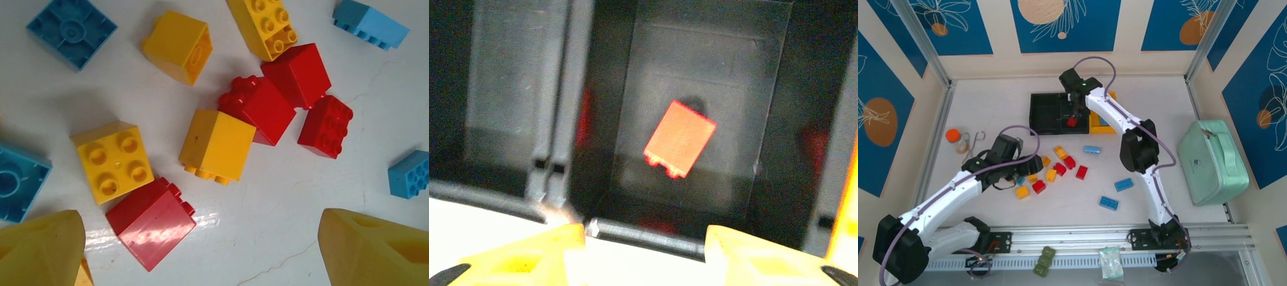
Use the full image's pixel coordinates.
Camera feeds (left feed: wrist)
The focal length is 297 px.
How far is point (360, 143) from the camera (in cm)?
30.3
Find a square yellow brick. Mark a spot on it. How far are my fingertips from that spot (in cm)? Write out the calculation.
Where the fingertips would meet: at (200, 224), depth: about 9.4 cm
Square yellow brick: at (111, 160), depth: about 14.7 cm
Forward = object depth - fingertip depth = 14.7 - 9.4 = 5.3 cm
Right of the fingertips: about -4.4 cm
Down from the fingertips: about -1.2 cm
Straight-line distance = sqrt(forward^2 + right^2 + down^2) = sqrt(5.3^2 + (-4.4)^2 + (-1.2)^2) = 7.0 cm
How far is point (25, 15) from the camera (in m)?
0.159
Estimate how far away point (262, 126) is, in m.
0.200
